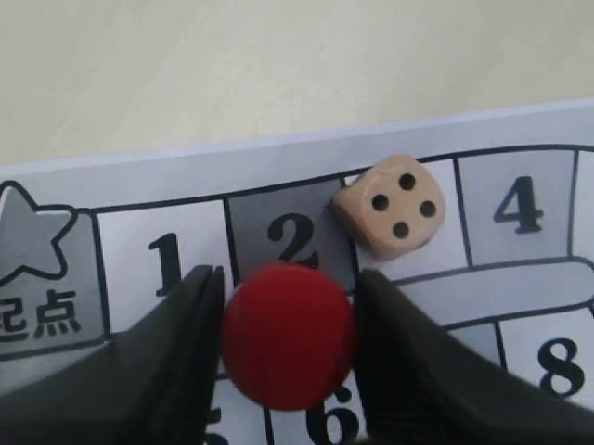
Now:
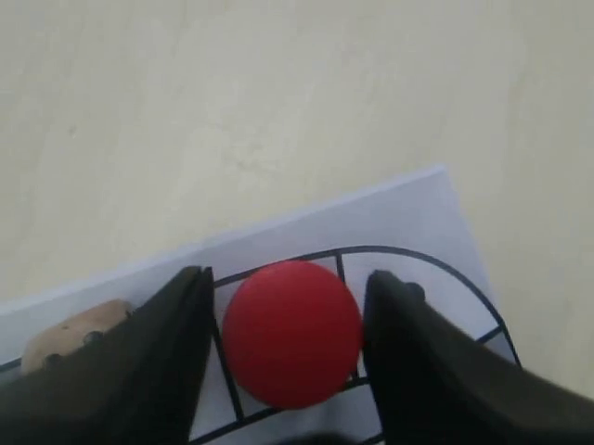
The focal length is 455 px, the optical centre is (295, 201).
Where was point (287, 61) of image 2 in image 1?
out of view
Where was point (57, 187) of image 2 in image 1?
[344, 42]
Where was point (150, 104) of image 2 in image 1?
out of view
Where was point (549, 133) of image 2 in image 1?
out of view
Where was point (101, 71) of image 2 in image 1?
out of view
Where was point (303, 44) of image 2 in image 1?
out of view
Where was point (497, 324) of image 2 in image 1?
out of view
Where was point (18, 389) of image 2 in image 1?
on the gripper
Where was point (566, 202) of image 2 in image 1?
out of view
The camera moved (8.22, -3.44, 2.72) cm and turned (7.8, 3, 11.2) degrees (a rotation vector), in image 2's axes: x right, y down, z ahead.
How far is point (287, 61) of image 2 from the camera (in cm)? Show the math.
Match in image 1: out of view, so can't triangulate
Depth by eye ≈ 18.0 cm
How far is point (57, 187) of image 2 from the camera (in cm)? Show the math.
Match in image 1: (344, 42)
Lens distortion: small
With the camera's turn undone = (344, 42) rotated by (-7.8, -3, -11.2) degrees = (294, 105)
Shift in x = 294 - 57 = 237 px
Pixels from centre = 294 - 295 = -1 px
Depth = (focal length * move right - pixels from centre * move ahead) / shift = (455 * 8.22 - (-1) * 2.72) / 237 = (3740.1 - (-2.72)) / 237 = 3742.82 / 237 = 15.8 cm
